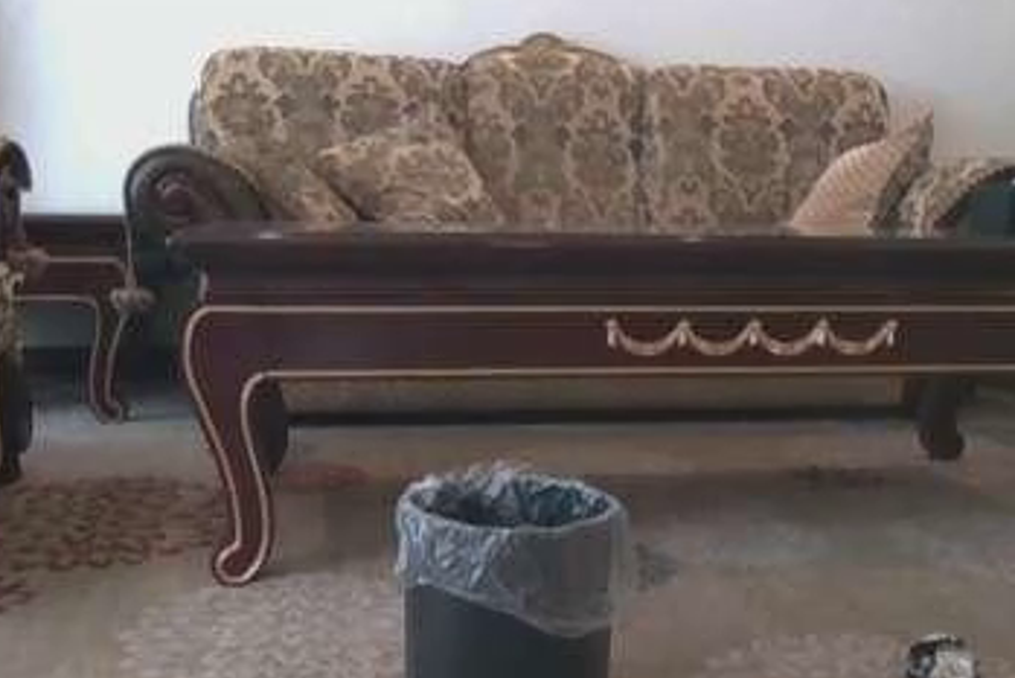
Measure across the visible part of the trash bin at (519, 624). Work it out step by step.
Real size ≈ 20.1 cm
Edge pixels: (405, 624), (612, 624)
Size in the image = 612 − 405 = 207 px
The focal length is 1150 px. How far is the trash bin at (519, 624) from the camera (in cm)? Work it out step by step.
Depth = focal length × real size / size in the image = 1150 × 20.1 / 207 = 111.7 cm
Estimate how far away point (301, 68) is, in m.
3.188
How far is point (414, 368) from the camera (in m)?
1.658
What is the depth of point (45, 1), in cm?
331.2
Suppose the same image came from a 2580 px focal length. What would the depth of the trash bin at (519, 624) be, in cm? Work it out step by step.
Depth = focal length × real size / size in the image = 2580 × 20.1 / 207 = 250.5 cm
